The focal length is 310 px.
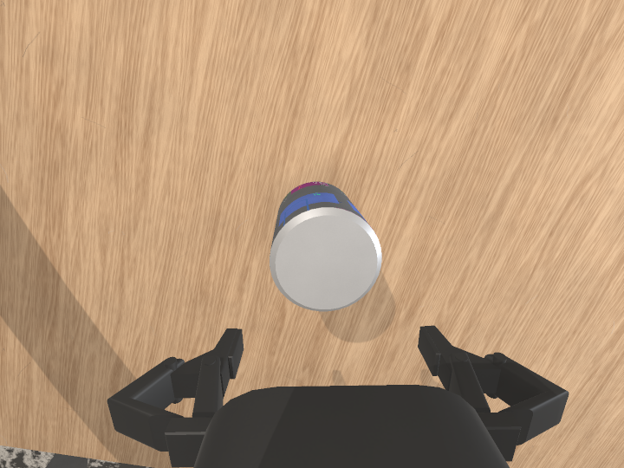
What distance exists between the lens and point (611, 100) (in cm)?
28.7

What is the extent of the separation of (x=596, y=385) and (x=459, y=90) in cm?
40.6

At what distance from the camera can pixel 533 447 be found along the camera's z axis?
423 mm

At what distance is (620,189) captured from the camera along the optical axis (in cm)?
31.4

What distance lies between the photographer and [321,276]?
205 mm

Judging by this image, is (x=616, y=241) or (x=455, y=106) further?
(x=616, y=241)

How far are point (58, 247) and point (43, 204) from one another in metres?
0.04

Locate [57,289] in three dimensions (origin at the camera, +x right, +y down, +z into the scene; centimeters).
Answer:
(-25.5, 5.6, 31.6)

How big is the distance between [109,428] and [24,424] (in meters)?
0.09

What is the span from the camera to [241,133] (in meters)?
0.28

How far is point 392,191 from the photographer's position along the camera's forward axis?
11.90 inches

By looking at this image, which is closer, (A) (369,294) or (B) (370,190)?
(B) (370,190)

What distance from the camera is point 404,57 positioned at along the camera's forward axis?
0.874 ft

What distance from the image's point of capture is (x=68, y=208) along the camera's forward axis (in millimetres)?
291

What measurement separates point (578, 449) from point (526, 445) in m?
0.08

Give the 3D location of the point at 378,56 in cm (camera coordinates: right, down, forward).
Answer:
(5.6, -14.9, 26.5)

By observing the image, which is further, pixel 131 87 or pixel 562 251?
pixel 562 251
